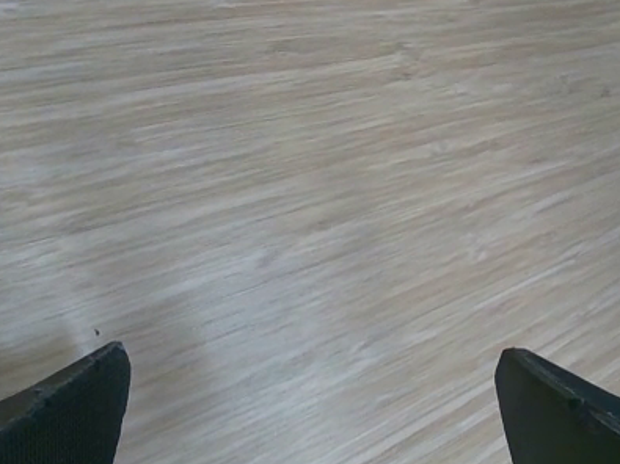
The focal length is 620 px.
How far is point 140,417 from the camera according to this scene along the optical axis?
0.194 m

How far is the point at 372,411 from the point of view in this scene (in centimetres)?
23.8

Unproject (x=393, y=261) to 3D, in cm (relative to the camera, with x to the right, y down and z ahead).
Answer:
(3.4, 1.2, 25.3)

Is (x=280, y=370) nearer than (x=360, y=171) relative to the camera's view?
Yes

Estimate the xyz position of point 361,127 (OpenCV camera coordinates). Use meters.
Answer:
(0.021, -0.042, 0.253)

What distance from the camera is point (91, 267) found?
0.636 ft

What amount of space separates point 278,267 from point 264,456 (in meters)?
0.068

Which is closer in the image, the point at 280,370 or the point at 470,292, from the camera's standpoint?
the point at 280,370

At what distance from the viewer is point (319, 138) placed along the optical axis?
0.795 ft

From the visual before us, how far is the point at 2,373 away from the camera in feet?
0.581

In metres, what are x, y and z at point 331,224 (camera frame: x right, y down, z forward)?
(0.009, -0.002, 0.240)

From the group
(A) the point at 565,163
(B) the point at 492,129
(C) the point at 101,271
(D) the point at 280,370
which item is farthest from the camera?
(A) the point at 565,163

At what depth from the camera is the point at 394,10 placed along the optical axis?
0.271 meters

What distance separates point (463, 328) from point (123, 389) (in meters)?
0.166

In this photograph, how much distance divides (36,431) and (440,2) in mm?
253

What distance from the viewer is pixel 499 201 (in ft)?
0.945

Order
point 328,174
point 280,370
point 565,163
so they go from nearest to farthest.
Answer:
point 280,370
point 328,174
point 565,163

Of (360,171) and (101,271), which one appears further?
(360,171)

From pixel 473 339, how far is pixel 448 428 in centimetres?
4.1

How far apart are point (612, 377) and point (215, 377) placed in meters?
0.222

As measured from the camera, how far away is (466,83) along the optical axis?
0.940ft

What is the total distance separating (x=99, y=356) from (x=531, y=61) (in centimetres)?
26.3

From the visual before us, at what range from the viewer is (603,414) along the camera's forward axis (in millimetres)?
94
